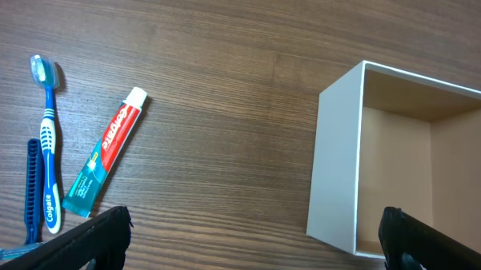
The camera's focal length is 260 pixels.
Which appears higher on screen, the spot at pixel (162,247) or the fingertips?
the fingertips

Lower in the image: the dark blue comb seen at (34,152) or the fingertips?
the fingertips

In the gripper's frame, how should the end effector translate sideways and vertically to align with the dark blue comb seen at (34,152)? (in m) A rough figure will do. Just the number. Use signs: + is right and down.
-0.23, 0.07

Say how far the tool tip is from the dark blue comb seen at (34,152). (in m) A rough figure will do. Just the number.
0.29

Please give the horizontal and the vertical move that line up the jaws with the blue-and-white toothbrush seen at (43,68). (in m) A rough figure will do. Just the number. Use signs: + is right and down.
-0.23, -0.01

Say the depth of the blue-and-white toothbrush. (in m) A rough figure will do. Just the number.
0.27

